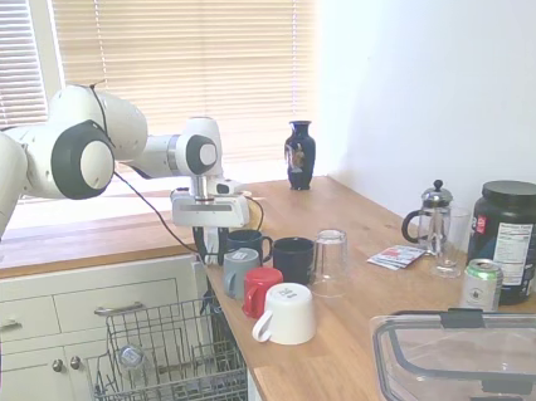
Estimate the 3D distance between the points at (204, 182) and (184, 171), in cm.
8.9
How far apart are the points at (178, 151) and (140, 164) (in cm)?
9.4
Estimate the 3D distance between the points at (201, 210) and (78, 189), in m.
0.522
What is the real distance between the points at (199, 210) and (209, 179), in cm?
9.1
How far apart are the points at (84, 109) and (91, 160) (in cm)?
11.7
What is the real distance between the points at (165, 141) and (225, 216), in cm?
22.5
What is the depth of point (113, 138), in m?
0.808
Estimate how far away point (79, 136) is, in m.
0.680
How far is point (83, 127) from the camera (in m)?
0.701
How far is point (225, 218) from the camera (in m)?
1.164
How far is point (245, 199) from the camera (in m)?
1.158
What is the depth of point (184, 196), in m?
1.202
